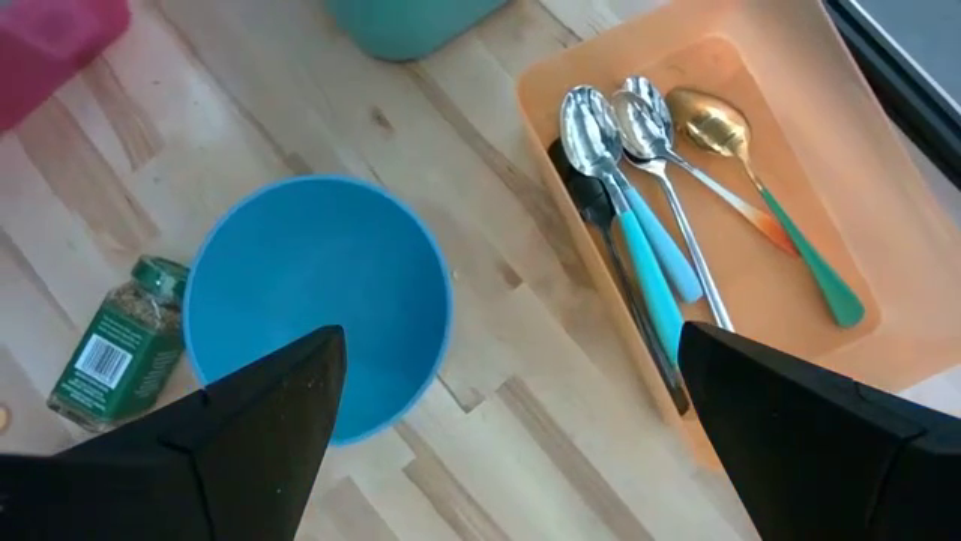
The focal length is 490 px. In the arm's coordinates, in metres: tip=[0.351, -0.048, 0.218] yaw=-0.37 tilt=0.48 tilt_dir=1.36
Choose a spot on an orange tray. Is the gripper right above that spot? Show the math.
Orange tray: pixel (706, 226)
Spot straight below the gripper: (520, 331)
Error right in the image ≈ 0.129 m
Error up in the image ≈ 0.072 m
Image right, in the arm's axes = (cos(yaw), sin(yaw)) = (cos(-0.37), sin(-0.37)) = (0.932, -0.362)
Image up, in the arm's axes = (-sin(yaw), cos(yaw)) = (0.362, 0.932)
Move = error right * image right + error up * image up = 0.129 * (0.932, -0.362) + 0.072 * (0.362, 0.932) = (0.146, 0.020) m
New position = tip + move = (0.351, -0.048) + (0.146, 0.020) = (0.497, -0.028) m
Length of the move = sqrt(0.146^2 + 0.020^2) = 0.147 m
Lined up (within 0.02 m)? 0.147 >= 0.02, so no
